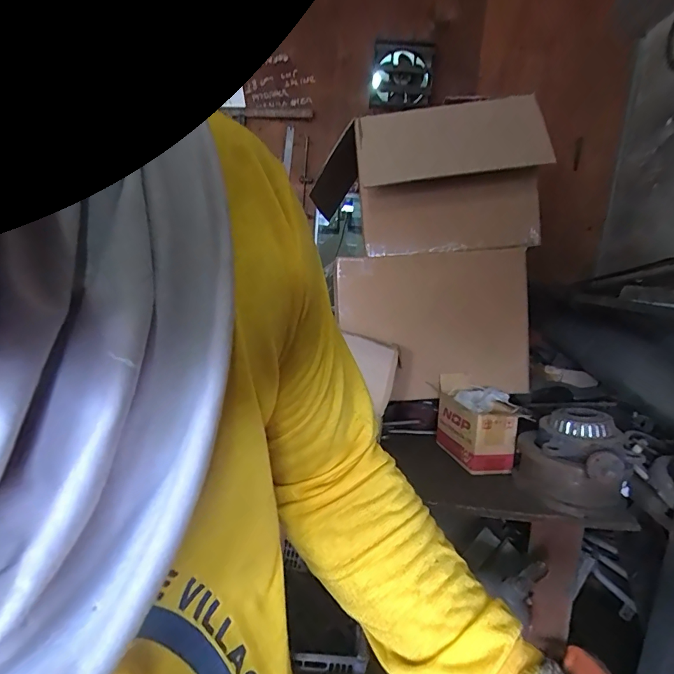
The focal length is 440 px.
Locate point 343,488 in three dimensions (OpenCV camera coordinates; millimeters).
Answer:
(5, 113, 325)

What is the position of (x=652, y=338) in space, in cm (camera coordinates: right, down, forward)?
(78.2, 0.4, 108.2)

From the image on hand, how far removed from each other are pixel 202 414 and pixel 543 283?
133.9cm

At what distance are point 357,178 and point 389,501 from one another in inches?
43.13

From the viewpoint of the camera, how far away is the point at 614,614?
1131mm

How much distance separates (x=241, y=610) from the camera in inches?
9.51

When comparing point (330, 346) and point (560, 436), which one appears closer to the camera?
point (330, 346)

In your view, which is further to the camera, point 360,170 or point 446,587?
point 360,170

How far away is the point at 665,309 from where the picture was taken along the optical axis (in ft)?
3.101

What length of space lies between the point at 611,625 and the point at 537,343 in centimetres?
89.7

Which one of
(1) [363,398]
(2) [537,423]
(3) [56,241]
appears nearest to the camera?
(3) [56,241]

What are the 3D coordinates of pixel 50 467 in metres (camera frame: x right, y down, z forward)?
(-0.099, 0.045, 0.151)

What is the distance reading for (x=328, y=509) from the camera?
0.322m

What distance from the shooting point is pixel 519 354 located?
1243 mm

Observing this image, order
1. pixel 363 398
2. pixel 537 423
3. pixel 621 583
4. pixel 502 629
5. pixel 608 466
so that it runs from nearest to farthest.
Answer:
pixel 502 629 → pixel 363 398 → pixel 608 466 → pixel 537 423 → pixel 621 583

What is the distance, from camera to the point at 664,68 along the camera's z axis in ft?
4.716

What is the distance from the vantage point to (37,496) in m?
0.150

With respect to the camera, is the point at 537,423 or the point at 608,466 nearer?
the point at 608,466

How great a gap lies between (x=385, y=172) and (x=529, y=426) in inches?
29.92

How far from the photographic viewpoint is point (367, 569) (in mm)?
302

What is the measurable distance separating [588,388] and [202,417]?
1.580 m

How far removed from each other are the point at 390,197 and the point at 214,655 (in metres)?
1.260

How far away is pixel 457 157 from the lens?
1.101 m
